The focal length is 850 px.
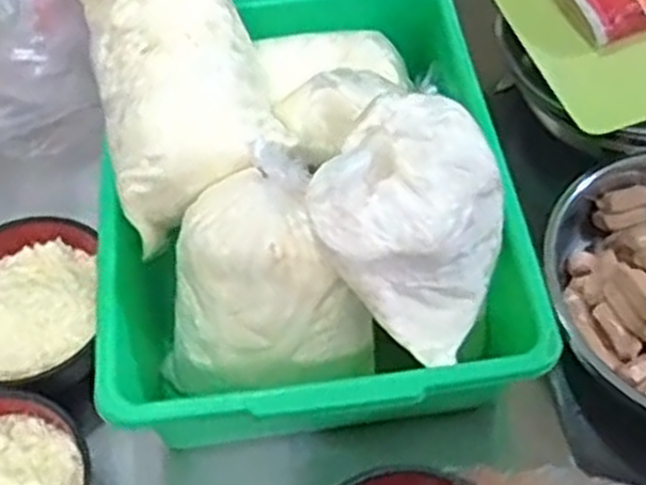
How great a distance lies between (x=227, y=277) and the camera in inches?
22.96

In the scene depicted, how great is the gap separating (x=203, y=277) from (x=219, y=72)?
15.9 cm

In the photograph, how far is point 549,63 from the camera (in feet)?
2.241

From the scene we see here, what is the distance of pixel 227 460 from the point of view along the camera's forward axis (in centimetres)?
67.2

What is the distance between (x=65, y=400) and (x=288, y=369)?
0.185 meters

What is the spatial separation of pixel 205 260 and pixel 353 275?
109 mm

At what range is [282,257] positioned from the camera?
572mm

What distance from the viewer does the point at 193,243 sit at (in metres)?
0.593

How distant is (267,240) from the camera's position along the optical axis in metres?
0.576

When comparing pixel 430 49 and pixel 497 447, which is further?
pixel 430 49

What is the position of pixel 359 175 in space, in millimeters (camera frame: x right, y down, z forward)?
(23, -42, 537)

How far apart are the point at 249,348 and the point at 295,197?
0.111 metres

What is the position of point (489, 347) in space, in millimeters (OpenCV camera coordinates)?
(132, 82, 683)

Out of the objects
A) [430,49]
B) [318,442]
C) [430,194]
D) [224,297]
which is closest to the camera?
[430,194]

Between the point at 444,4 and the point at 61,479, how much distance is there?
48.2 centimetres

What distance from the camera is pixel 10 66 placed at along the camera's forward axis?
0.741 meters

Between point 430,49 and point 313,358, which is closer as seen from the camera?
point 313,358

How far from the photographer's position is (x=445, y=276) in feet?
1.859

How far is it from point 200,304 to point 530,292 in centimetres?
23.1

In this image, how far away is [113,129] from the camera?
636 mm

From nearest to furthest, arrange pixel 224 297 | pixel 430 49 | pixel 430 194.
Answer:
pixel 430 194 < pixel 224 297 < pixel 430 49

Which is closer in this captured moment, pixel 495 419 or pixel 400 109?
pixel 400 109

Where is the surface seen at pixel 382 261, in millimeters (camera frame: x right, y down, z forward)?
(38, 11, 540)
